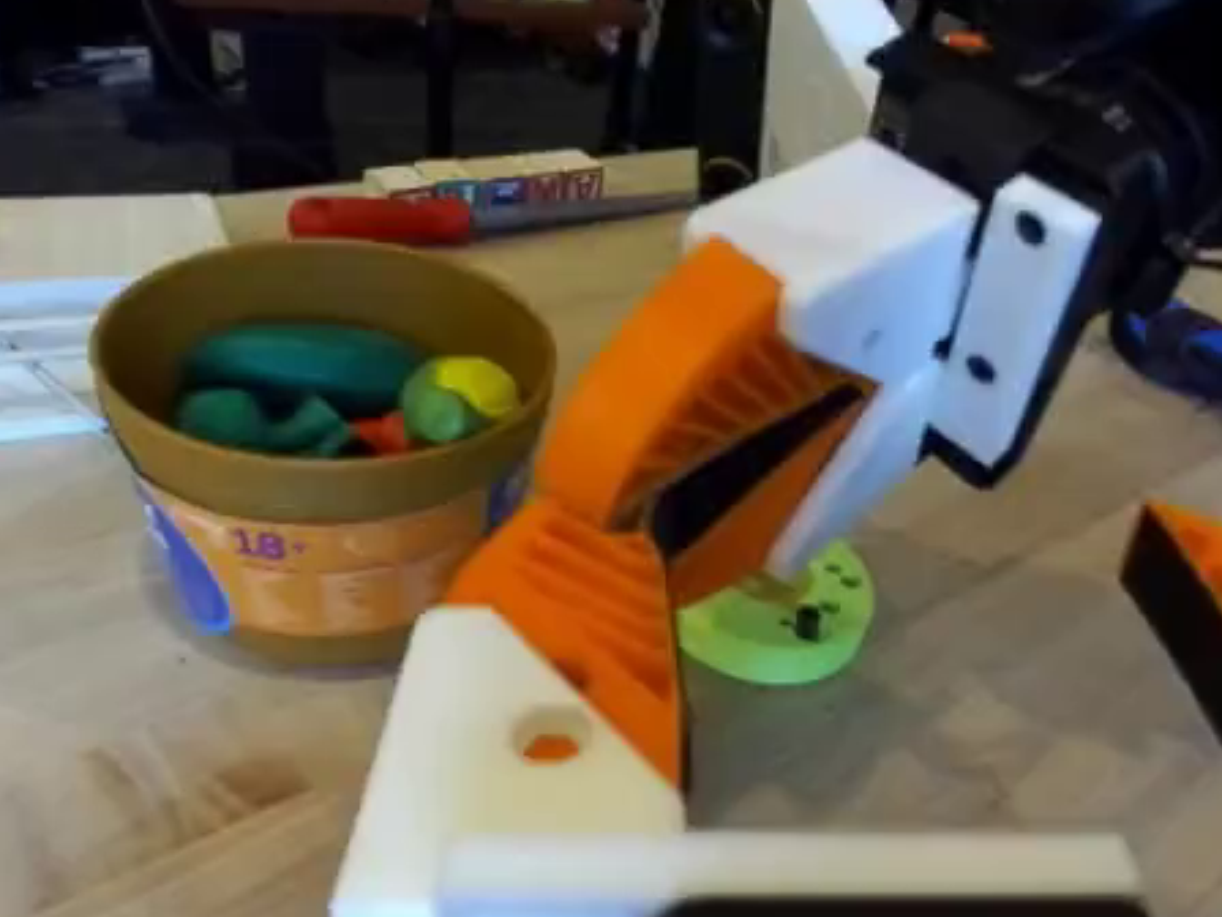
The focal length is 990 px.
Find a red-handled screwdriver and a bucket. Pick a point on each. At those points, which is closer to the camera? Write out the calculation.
Red-handled screwdriver: at (435, 222), depth ≈ 57.3 cm
Bucket: at (315, 544), depth ≈ 28.5 cm
Depths: 28.5 < 57.3
Answer: bucket
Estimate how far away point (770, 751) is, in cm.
34.4
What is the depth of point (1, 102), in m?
2.69
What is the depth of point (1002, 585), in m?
0.44
